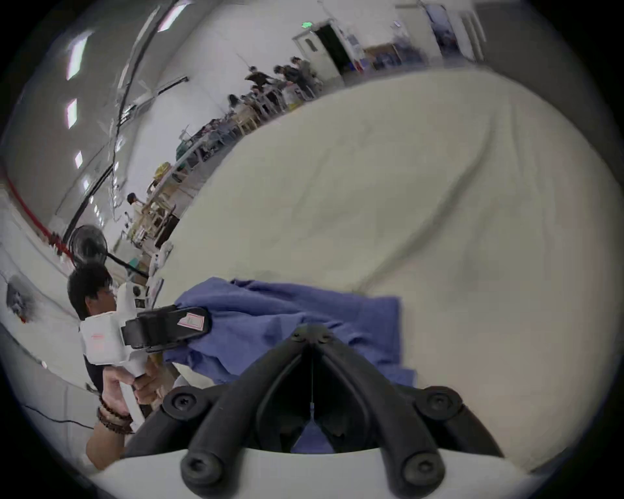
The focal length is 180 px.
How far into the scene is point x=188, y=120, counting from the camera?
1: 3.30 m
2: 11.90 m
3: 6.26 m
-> 3
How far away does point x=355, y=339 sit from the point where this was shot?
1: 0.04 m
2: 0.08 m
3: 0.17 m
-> 3
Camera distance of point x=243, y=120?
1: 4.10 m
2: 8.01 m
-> 1
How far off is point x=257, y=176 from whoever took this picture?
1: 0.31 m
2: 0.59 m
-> 2
